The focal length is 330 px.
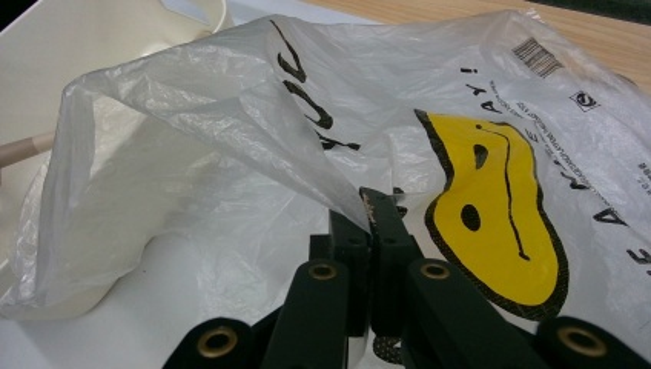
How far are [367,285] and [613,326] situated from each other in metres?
0.193

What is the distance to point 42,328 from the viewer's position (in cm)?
26.3

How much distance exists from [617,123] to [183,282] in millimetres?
336

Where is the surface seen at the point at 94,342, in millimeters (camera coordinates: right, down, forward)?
(-174, 118, 250)

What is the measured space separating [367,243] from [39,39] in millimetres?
379

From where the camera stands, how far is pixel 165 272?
0.859ft

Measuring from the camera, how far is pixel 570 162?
0.227 metres

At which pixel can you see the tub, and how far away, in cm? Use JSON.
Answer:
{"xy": [94, 37], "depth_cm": 33.3}

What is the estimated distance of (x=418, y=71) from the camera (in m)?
0.284

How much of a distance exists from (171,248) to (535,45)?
1.131 feet

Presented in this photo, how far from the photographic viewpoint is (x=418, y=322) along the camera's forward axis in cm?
6.4

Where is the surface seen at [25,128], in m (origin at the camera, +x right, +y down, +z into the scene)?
(-0.288, -0.055, 0.319)

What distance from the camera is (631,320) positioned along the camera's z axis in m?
0.186

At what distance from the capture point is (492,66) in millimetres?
277

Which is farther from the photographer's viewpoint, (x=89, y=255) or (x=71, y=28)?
(x=71, y=28)

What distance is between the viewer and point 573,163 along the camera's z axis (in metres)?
0.226

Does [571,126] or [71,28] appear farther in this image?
[71,28]
